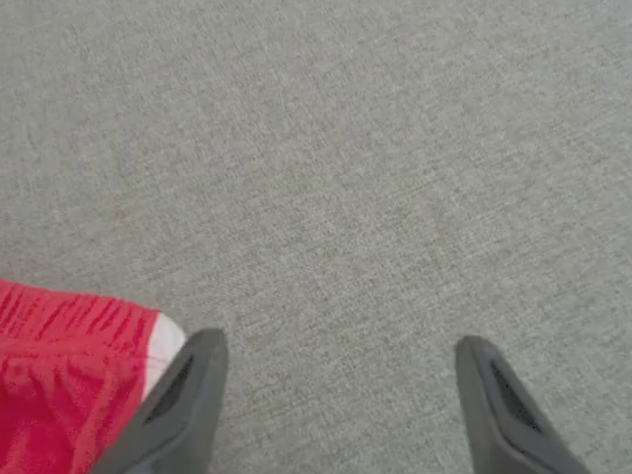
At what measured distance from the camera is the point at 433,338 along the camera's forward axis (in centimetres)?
13.9

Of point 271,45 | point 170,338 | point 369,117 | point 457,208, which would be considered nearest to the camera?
point 170,338

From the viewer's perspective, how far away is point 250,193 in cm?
16.8

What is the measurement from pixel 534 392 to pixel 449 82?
3.83 inches

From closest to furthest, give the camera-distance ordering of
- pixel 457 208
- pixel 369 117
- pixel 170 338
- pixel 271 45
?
pixel 170 338
pixel 457 208
pixel 369 117
pixel 271 45

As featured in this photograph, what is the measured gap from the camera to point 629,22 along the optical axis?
18.7 cm

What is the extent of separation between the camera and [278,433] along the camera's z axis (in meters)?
0.131

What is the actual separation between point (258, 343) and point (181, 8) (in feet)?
0.473

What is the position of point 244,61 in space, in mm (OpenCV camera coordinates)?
(-23, -58, 201)

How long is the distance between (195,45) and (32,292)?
0.105 m

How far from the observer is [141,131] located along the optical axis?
18.9 centimetres

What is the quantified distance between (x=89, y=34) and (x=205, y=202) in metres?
0.105

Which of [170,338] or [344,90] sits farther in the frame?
[344,90]

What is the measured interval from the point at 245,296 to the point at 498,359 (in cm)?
7.3

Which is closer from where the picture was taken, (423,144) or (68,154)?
(423,144)

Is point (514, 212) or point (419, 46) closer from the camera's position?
point (514, 212)

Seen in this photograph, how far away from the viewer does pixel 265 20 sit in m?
0.213

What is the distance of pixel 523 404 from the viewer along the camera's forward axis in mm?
86

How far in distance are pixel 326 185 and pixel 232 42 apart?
7.5 cm

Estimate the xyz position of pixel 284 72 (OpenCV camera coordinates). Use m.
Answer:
(-0.010, -0.053, 0.194)

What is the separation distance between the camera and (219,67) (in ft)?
0.661

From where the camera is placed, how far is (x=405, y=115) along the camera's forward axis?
0.176 metres

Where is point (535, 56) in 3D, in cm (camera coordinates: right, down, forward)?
(6.7, -5.4, 18.2)
